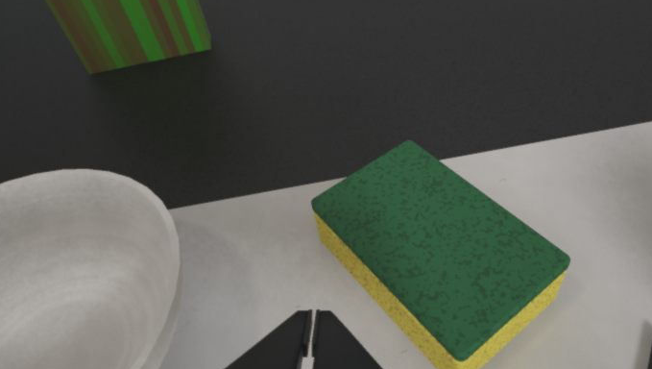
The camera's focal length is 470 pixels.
The bowl @ x=60, y=289 lies at roughly 0.24 meters from the camera.
The real-world distance between the spot at x=279, y=101 and the sponge @ x=439, y=257 is approximately 1.50 meters.
Measured from the camera, the sponge @ x=439, y=257 is 0.19 meters away.
The spot at x=81, y=345 lies at roughly 0.22 meters from the camera.
The estimated depth of the spot at x=295, y=19 from the camera is 2.02 meters.
The range from the camera to the spot at x=415, y=119 is 1.48 meters.
